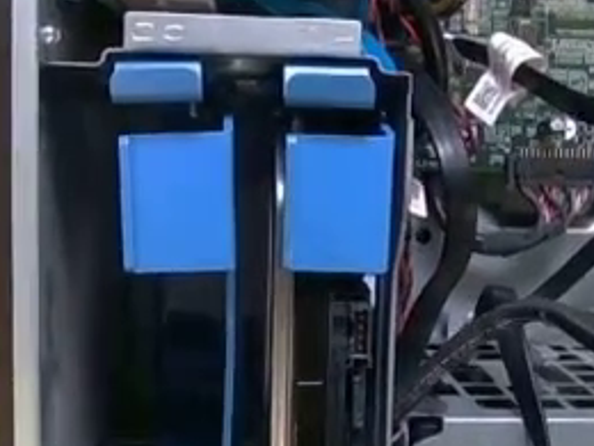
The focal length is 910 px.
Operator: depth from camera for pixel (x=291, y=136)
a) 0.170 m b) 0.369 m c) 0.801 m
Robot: a)
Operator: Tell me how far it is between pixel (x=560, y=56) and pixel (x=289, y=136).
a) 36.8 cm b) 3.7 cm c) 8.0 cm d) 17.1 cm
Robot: d)
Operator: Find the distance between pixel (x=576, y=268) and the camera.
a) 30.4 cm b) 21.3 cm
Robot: a)
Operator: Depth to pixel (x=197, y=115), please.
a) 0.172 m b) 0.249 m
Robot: a)
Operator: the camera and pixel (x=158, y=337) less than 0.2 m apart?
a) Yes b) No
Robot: b)
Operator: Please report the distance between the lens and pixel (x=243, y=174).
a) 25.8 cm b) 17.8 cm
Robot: b)
